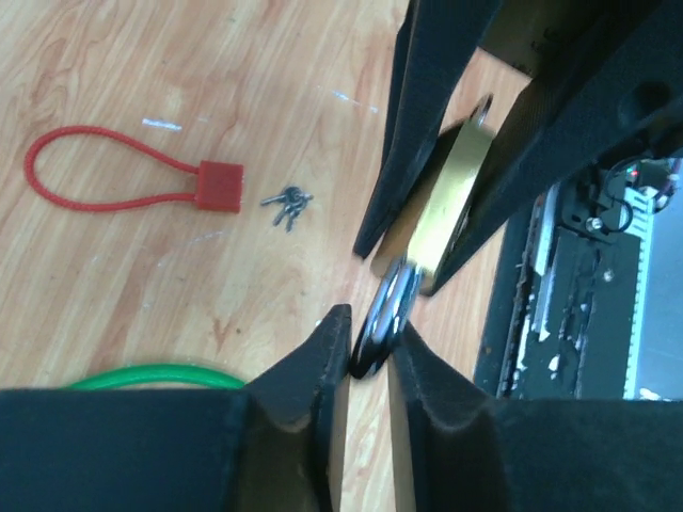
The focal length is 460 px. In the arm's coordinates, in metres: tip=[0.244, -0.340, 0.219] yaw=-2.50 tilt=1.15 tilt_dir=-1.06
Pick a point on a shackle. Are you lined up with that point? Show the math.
Shackle: at (386, 309)
Going straight down, the gripper lands at: (369, 317)
Error right in the image ≈ -0.005 m (as if seen from straight overhead; perspective puts the point's pixel right of the landing spot)
Error up in the image ≈ -0.002 m
Image right, in the arm's axes = (cos(yaw), sin(yaw)) = (cos(-2.50), sin(-2.50)) = (-0.801, -0.598)
Image up, in the arm's axes = (-sin(yaw), cos(yaw)) = (0.598, -0.801)
Move = error right * image right + error up * image up = -0.005 * (-0.801, -0.598) + (-0.002) * (0.598, -0.801) = (0.003, 0.005) m
New position = tip + move = (0.244, -0.340) + (0.003, 0.005) = (0.247, -0.335) m
Length of the move = sqrt(0.003^2 + 0.005^2) = 0.006 m
Lined up (within 0.02 m)? 0.006 < 0.02, so yes
